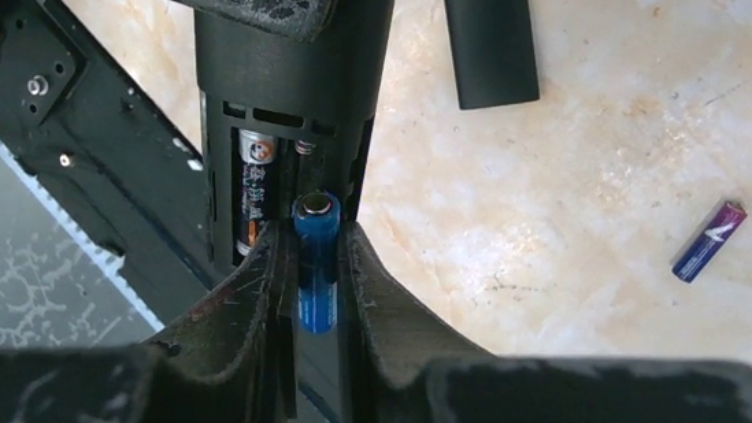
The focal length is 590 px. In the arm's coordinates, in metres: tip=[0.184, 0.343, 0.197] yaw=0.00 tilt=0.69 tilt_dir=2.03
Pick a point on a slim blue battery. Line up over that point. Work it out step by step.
Slim blue battery: at (315, 289)
Spot straight below the gripper: (439, 104)
Gap right in the image ≈ 0.006 m, after correcting for the viewing angle (in raw pixels, the point is left of the landing spot)
Gap up in the image ≈ -0.007 m
Image right, in the arm's axes = (cos(yaw), sin(yaw)) = (cos(0.00), sin(0.00)) = (1.000, 0.000)
Image up, in the arm's axes = (-sin(yaw), cos(yaw)) = (0.000, 1.000)
Move = gap right × image right + gap up × image up = 0.006 × (1.000, 0.000) + (-0.007) × (0.000, 1.000) = (0.006, -0.007) m
New position = tip + move = (0.184, 0.343) + (0.006, -0.007) = (0.190, 0.336) m
Distance to move = √(0.006² + (-0.007)²) = 0.009 m
Lined up before the move (within 0.02 m)? 0.009 < 0.02, so yes
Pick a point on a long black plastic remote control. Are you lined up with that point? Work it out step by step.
Long black plastic remote control: at (293, 69)
Spot straight below the gripper: (439, 104)
Gap right in the image ≈ 0.004 m
Gap up in the image ≈ 0.043 m
Image right, in the arm's axes = (cos(yaw), sin(yaw)) = (cos(0.00), sin(0.00)) = (1.000, 0.000)
Image up, in the arm's axes = (-sin(yaw), cos(yaw)) = (0.000, 1.000)
Move = gap right × image right + gap up × image up = 0.004 × (1.000, 0.000) + 0.043 × (0.000, 1.000) = (0.004, 0.043) m
New position = tip + move = (0.184, 0.343) + (0.004, 0.043) = (0.188, 0.386) m
Distance to move = √(0.004² + 0.043²) = 0.043 m
Lined up (within 0.02 m)? 0.043 ≥ 0.02, so no
